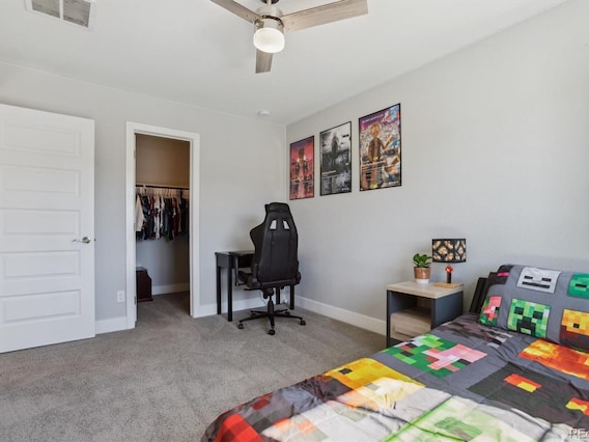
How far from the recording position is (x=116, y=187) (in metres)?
3.44

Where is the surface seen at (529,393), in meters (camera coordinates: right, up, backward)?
(0.83, -0.61, -1.09)

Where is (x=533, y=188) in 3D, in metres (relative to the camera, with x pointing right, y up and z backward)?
(1.62, 0.22, -2.09)

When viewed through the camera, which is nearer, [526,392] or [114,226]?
[526,392]

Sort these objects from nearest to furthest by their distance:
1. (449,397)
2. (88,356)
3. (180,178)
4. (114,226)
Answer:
(449,397) → (88,356) → (114,226) → (180,178)

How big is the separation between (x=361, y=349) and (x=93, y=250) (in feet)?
9.00

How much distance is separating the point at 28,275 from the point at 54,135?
4.28 ft

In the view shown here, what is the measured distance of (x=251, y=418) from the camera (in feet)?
3.06

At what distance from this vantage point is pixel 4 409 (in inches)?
76.5

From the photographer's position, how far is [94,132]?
130 inches

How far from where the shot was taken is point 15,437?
5.53 feet

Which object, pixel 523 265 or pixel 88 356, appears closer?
pixel 523 265

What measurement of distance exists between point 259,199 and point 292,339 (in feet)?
6.67

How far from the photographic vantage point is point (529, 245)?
210 cm

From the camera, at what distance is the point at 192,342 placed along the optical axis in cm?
303

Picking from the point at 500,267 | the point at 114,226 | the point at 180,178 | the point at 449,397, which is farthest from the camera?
the point at 180,178

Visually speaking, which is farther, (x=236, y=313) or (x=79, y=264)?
(x=236, y=313)

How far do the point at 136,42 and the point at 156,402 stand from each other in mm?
2607

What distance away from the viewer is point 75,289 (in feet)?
10.2

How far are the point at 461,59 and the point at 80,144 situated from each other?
3.54 m

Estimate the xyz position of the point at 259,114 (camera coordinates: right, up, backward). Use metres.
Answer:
(-0.45, 1.39, -4.16)

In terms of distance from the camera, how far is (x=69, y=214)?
3.10m

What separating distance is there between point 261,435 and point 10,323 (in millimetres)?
3144
